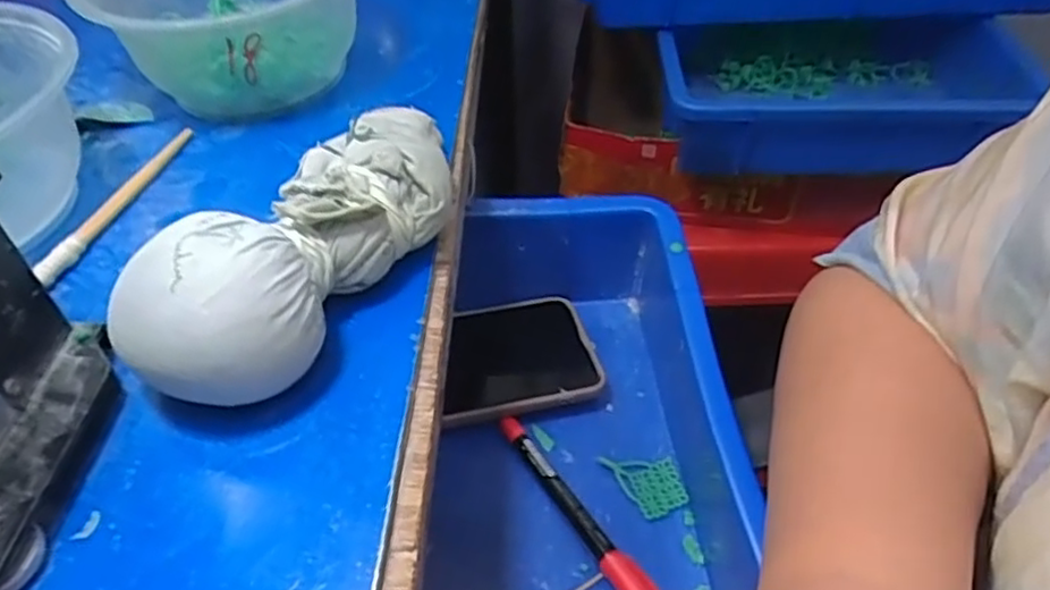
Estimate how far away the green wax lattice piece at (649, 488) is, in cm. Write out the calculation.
Edge pixels: (603, 457), (655, 520)
Actual size ≈ 4.1 cm
Size in the image = √((655 − 603)² + (520 − 457)²) = 82 px
Focal length ≈ 750 px
Distance = focal length × actual size ÷ size in the image = 750 × 4.1 ÷ 82 = 37.5 cm
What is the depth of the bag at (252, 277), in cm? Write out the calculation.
Edge pixels: (118, 356), (450, 167)
Actual size ≈ 13.5 cm
Size in the image = √((450 − 118)² + (356 − 167)²) = 382 px
Distance = focal length × actual size ÷ size in the image = 750 × 13.5 ÷ 382 = 26.5 cm
